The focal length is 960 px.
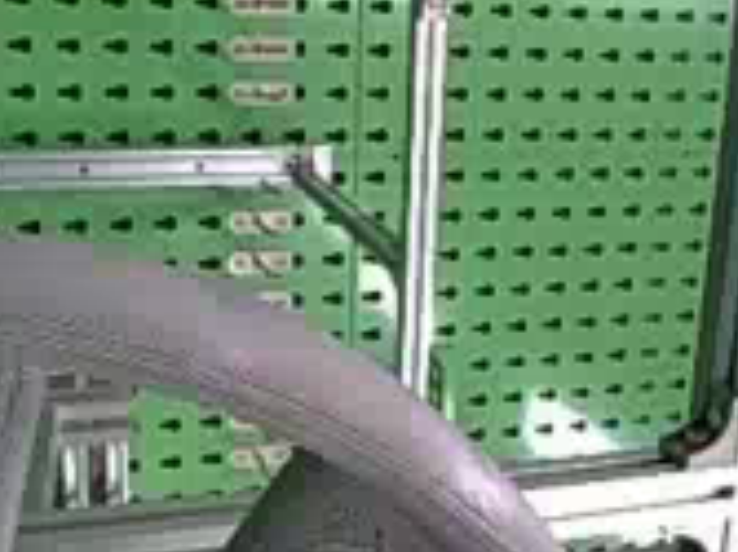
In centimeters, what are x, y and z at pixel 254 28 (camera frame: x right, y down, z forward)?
(-13.0, -28.0, 106.9)

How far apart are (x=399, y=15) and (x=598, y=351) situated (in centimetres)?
52.8

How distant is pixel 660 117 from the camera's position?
1.235m

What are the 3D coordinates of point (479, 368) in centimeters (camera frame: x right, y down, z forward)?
(14.4, 12.1, 125.9)

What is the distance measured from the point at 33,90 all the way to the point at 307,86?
30.4 centimetres

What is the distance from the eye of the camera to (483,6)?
1134 mm

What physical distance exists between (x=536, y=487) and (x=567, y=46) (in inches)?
37.47

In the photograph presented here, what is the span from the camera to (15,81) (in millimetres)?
1016

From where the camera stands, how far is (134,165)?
104.2 centimetres

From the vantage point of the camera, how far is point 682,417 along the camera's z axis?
1.370m

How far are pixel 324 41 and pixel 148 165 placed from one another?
24.8 cm

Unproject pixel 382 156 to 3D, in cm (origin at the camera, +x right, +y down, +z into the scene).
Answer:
(1.5, -14.4, 114.9)

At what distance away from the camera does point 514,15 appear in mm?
1147

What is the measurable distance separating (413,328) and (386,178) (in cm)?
47.5

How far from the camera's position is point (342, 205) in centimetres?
89.8

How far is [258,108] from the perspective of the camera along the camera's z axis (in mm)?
1095

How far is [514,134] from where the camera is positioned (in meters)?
1.187

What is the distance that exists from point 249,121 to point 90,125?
17.8cm
